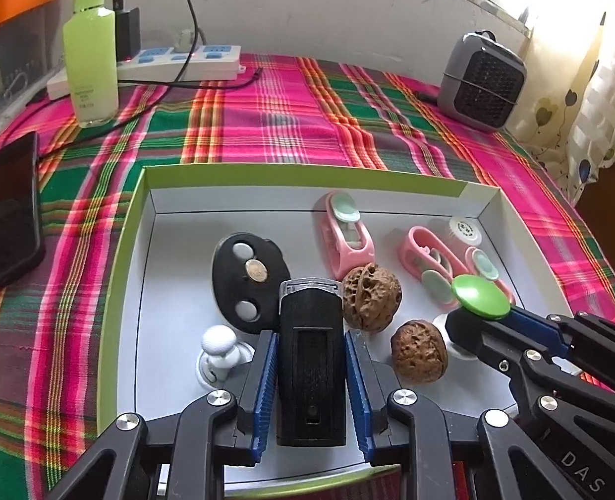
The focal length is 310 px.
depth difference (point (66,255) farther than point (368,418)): 66 millimeters
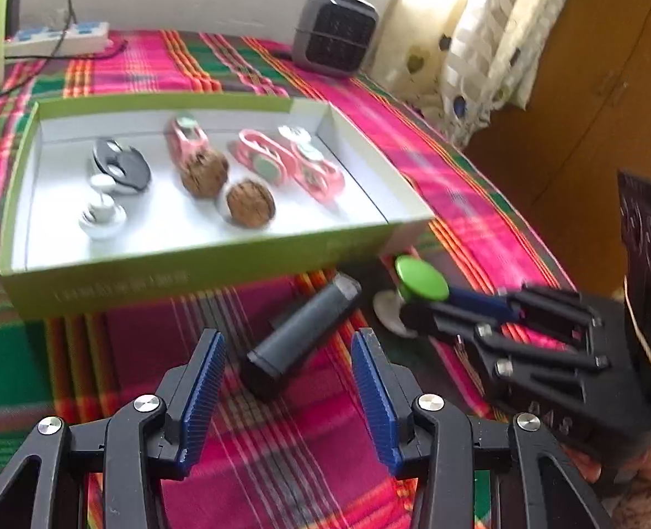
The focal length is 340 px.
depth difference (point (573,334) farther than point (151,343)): 23 millimeters
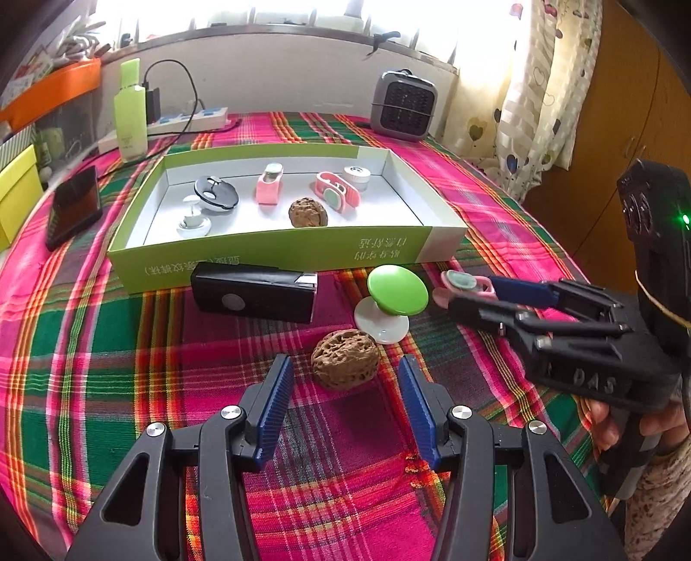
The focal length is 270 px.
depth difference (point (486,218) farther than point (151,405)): 183 millimeters
